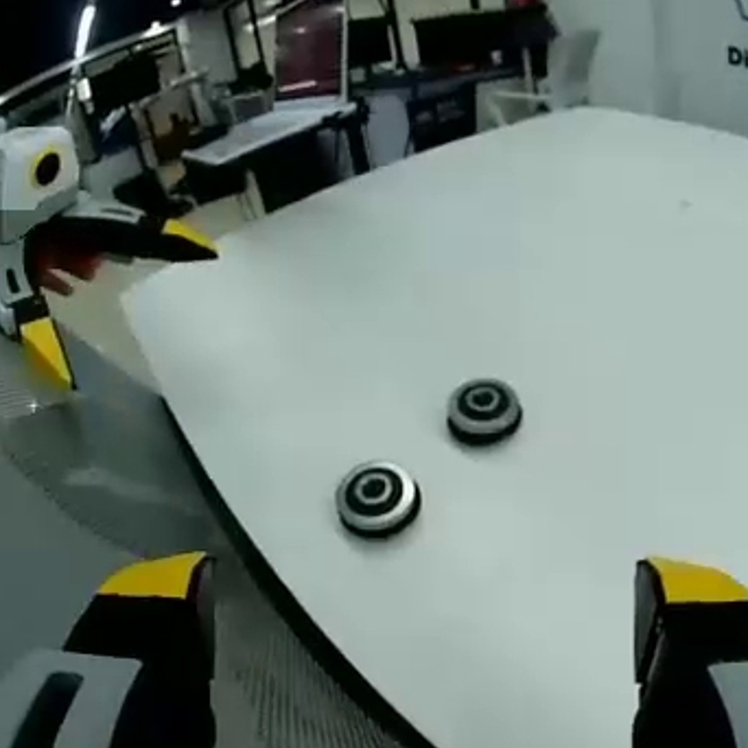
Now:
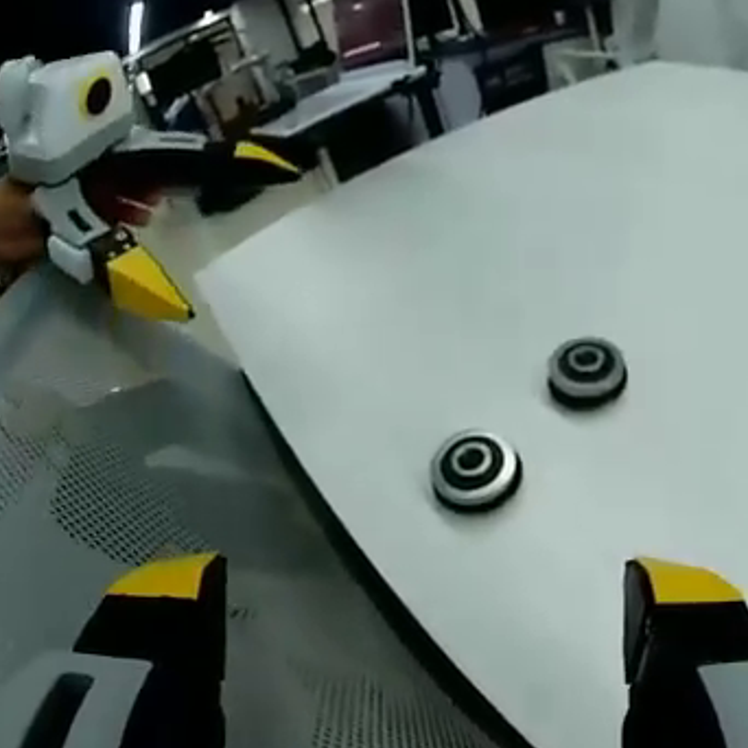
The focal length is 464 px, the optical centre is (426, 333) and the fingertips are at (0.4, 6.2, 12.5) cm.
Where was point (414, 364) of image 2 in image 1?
[322, 399]
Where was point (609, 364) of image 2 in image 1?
[504, 403]
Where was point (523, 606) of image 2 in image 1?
[427, 623]
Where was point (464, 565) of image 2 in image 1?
[370, 585]
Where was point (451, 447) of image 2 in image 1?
[355, 477]
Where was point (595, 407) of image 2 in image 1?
[492, 443]
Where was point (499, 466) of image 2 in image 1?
[399, 495]
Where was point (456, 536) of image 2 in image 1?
[360, 559]
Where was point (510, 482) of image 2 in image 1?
[410, 510]
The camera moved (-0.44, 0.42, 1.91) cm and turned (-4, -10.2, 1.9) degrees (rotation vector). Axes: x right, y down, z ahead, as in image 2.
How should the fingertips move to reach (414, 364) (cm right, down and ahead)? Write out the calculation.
Match in image 1: (322, 399)
Lens distortion: small
With the camera's turn undone = (322, 399) rotated by (4, 10.2, -1.9) degrees = (408, 367)
Parallax in x = 408 - 414 = -6 px, too small to triangulate
Depth ~ 30.5 cm
Right of the camera = (x - centre x) * depth / focal length = (414 - 426) * 30.5 / 464 = -0.8 cm
Down from the camera = (y - centre y) * depth / focal length = (364 - 333) * 30.5 / 464 = 2.0 cm
Offset = (right, down, depth) - fingertips = (-0.8, 2.0, 30.5) - (0.4, 6.2, 12.5) = (-1.2, -4.2, 18.0) cm
Is that point where the fingertips would close? no
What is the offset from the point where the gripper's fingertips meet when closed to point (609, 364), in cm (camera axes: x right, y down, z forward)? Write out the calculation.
Match in image 1: (504, 403)
Lens distortion: too large to triangulate
Depth ~ 23.4 cm
Right of the camera ~ 9.8 cm
Down from the camera ~ 1.6 cm
Offset = (right, down, depth) - fingertips = (9.8, 1.6, 23.4) - (0.4, 6.2, 12.5) = (9.4, -4.6, 10.9) cm
Is that point where the fingertips would close? no
